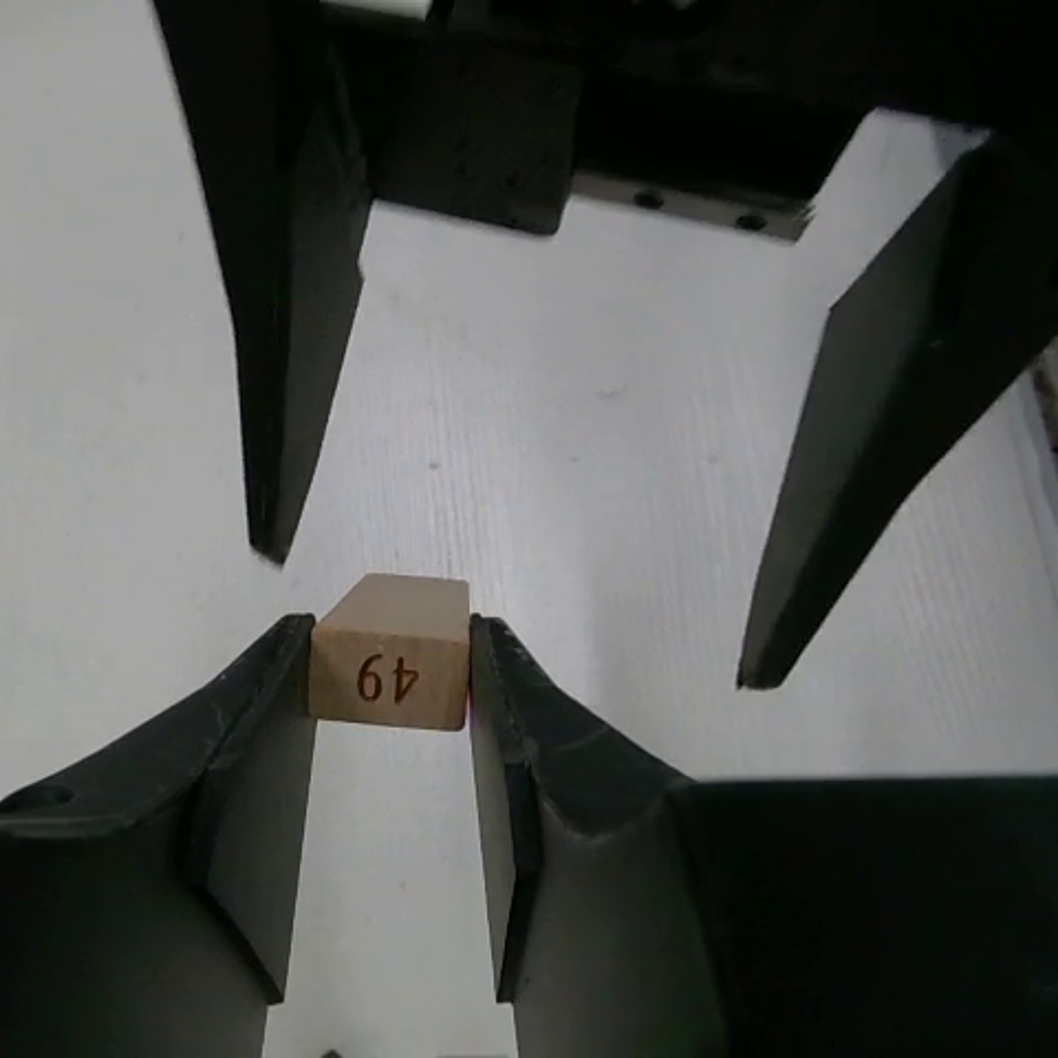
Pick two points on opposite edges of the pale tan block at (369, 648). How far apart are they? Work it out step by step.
Real size ≈ 2.4 cm
Edge pixels: (311, 644), (467, 655)
Apparent size = √((467 - 311)² + (655 - 644)²) = 156 px
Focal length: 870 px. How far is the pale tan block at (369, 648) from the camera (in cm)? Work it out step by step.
Distance = focal length × real size / apparent size = 870 × 2.4 / 156 = 13.4 cm
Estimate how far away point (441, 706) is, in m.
0.100
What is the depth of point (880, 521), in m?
0.131
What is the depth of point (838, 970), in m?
0.029
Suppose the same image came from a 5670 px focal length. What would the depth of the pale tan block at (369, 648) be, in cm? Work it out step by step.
Distance = focal length × real size / apparent size = 5670 × 2.4 / 156 = 87.2 cm
